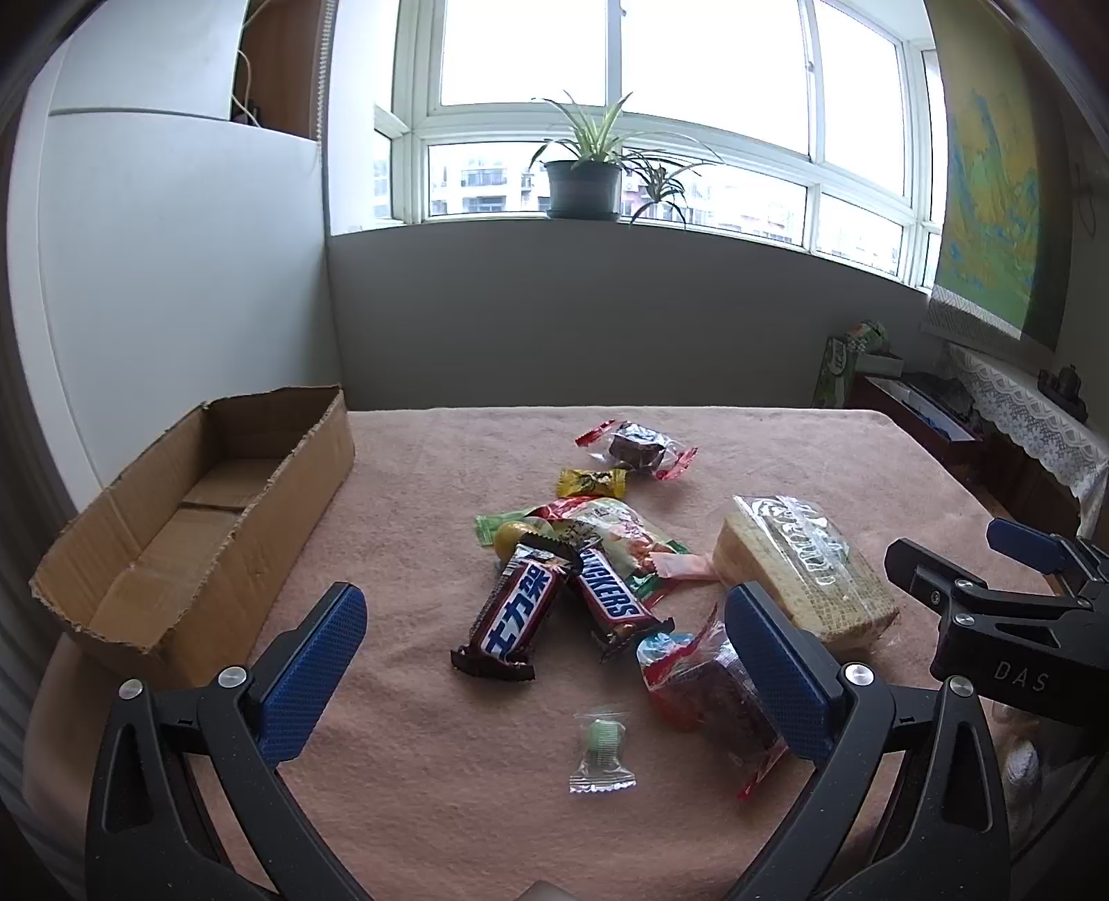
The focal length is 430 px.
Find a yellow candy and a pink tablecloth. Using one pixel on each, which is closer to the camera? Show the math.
Yellow candy: pixel (591, 482), depth ≈ 30.5 cm
Pink tablecloth: pixel (430, 784), depth ≈ 13.0 cm
Compare the depths: 13.0 < 30.5
Closer to the camera: pink tablecloth
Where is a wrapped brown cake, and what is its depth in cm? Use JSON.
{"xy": [721, 690], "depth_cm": 14.3}
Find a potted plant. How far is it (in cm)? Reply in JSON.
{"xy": [583, 181], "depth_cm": 67.0}
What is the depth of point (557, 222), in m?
0.706
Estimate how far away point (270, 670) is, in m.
0.064
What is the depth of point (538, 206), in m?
1.352
